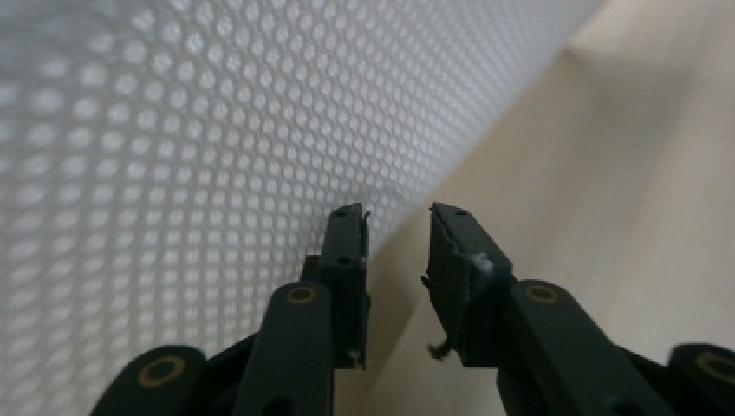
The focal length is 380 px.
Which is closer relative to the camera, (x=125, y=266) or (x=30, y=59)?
(x=30, y=59)

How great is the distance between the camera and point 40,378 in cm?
7.7

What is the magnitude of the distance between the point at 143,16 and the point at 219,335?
0.078m

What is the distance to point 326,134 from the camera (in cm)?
10.0

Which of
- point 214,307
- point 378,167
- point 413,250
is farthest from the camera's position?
point 413,250

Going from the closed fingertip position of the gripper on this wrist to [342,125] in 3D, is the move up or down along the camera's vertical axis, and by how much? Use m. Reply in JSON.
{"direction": "up", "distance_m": 0.030}

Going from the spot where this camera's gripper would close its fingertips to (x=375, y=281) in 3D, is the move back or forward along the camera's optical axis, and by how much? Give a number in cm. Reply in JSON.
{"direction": "forward", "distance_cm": 4.2}

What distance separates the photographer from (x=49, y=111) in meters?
0.063

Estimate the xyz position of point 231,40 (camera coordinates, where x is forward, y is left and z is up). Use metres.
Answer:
(0.076, 0.028, 0.034)

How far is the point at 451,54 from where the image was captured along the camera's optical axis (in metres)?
0.116

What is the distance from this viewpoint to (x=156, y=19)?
0.218ft

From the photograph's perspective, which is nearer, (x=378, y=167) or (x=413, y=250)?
(x=378, y=167)

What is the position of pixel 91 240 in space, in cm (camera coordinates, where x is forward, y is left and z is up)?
(7.4, 5.5, -0.6)

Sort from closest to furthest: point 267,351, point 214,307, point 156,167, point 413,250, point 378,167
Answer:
point 267,351, point 156,167, point 214,307, point 378,167, point 413,250

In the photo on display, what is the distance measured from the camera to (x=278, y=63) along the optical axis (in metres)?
0.084

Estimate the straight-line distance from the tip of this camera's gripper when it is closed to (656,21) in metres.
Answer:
0.192

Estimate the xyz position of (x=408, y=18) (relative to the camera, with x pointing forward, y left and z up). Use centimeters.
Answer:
(10.0, -1.1, 5.1)

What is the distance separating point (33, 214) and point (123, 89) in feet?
0.089

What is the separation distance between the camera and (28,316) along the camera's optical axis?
0.072 metres

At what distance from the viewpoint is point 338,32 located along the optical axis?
0.295 ft

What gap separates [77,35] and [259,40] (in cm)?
3.2

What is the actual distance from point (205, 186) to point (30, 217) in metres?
0.031

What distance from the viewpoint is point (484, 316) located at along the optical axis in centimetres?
7.3

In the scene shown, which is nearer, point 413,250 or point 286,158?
point 286,158

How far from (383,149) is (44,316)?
92 millimetres

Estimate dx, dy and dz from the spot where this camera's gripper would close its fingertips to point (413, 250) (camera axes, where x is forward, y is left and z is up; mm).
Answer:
(53, -11, -11)

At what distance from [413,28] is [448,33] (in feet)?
0.049
